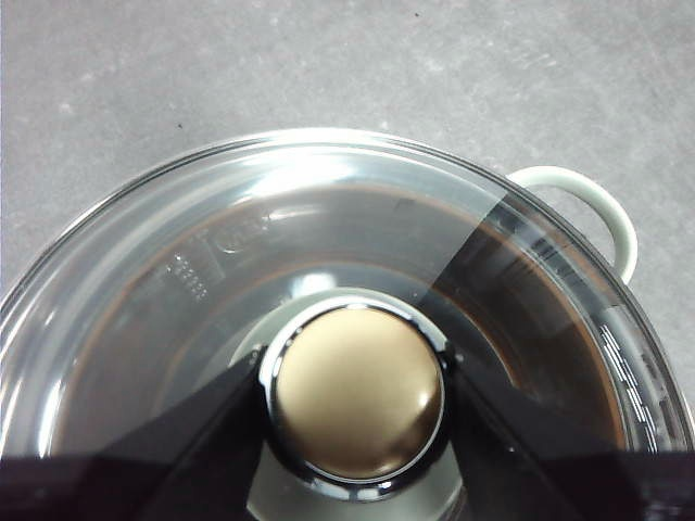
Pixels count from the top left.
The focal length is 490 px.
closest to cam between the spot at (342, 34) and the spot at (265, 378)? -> the spot at (265, 378)
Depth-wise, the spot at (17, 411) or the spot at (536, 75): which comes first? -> the spot at (17, 411)
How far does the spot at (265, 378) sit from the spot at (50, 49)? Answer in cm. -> 41.1 centimetres
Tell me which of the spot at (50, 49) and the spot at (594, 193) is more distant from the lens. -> the spot at (50, 49)
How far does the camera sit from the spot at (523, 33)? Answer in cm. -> 41.6 centimetres
